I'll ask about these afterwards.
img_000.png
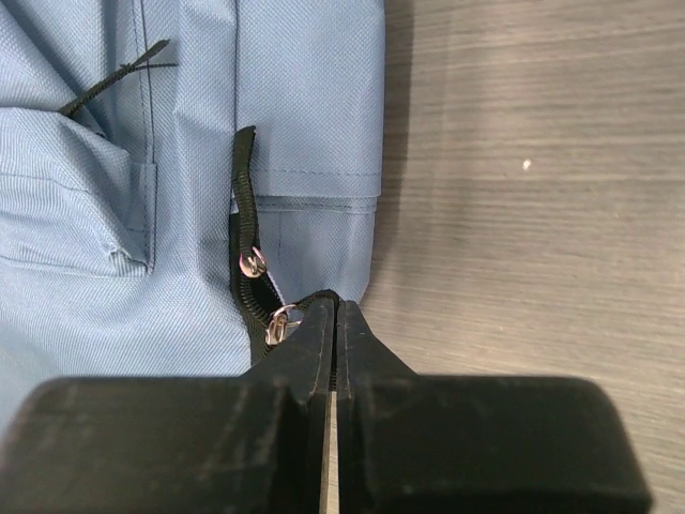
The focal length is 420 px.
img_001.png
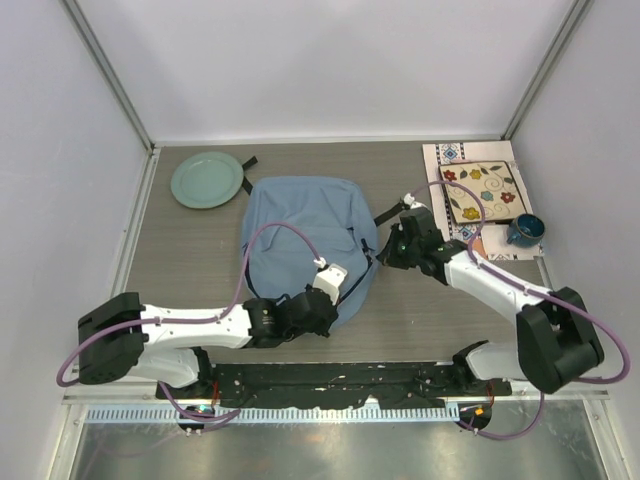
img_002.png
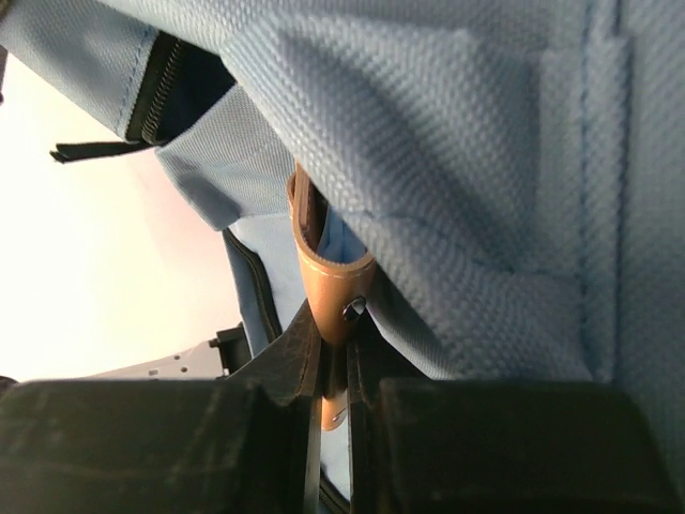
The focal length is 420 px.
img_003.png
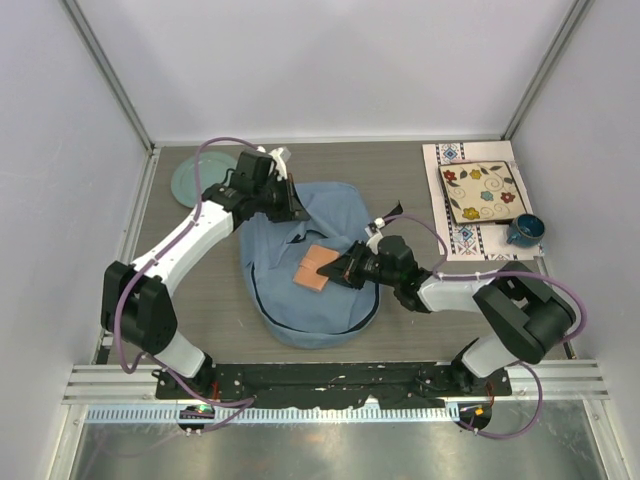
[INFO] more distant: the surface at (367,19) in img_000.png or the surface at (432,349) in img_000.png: surface at (432,349) in img_000.png
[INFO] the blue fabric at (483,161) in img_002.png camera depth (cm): 7.7
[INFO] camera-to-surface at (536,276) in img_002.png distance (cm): 8.1
